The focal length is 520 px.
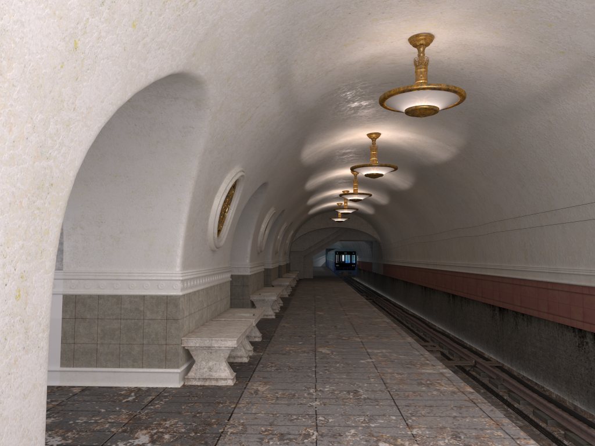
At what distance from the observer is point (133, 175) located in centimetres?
543

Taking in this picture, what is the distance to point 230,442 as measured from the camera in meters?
3.87

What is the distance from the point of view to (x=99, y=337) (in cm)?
556

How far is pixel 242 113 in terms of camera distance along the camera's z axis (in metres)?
5.78

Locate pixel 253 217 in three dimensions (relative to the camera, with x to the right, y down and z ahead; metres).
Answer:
(-0.97, -0.12, 11.40)

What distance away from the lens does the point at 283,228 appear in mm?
18851

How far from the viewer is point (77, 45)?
2.53 metres

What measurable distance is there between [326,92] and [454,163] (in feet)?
15.9

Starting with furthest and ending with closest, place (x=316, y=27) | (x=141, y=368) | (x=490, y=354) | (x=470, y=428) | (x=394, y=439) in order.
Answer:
(x=490, y=354)
(x=141, y=368)
(x=316, y=27)
(x=470, y=428)
(x=394, y=439)

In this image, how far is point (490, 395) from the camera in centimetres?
947

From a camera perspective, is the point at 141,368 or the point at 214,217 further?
the point at 214,217

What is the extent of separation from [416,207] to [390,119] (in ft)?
26.1

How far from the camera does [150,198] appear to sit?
18.1 feet

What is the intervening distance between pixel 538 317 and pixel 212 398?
7.12 metres

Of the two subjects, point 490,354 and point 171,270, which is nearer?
point 171,270

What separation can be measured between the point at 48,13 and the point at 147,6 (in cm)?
78

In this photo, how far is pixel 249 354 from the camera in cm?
725

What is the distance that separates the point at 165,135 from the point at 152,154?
1.01ft

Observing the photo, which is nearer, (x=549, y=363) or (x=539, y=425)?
(x=539, y=425)

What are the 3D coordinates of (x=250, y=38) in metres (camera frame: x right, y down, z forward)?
(-0.40, -1.59, 4.42)

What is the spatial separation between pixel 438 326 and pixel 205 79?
49.3ft

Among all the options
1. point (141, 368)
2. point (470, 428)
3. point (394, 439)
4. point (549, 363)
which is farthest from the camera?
point (549, 363)

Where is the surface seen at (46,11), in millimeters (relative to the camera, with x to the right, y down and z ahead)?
(-1082, -911, 2223)
